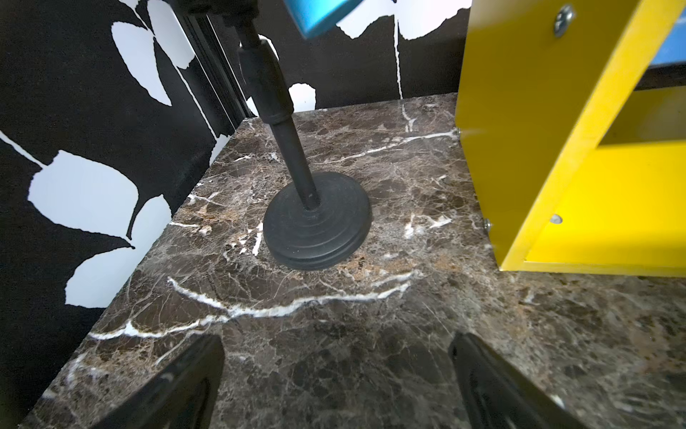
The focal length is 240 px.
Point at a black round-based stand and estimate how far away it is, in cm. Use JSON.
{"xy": [311, 238], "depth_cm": 20.8}
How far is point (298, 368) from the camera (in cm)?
16.1
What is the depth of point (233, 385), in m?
0.162
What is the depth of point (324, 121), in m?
0.375
